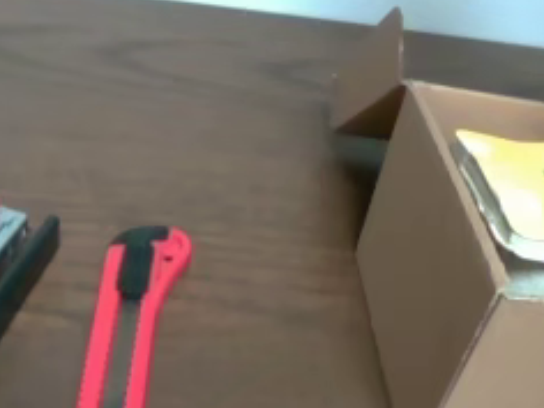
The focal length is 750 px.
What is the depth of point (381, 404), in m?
0.316
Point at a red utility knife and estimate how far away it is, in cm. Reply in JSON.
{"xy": [148, 252], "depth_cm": 34.0}
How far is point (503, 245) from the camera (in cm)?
27.5
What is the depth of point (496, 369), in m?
0.254
